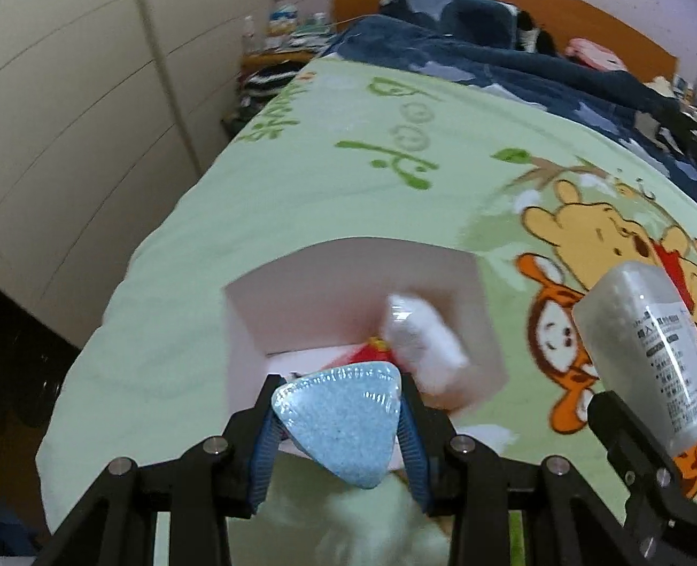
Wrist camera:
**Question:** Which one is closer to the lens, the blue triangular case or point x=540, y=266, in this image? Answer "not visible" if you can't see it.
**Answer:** The blue triangular case

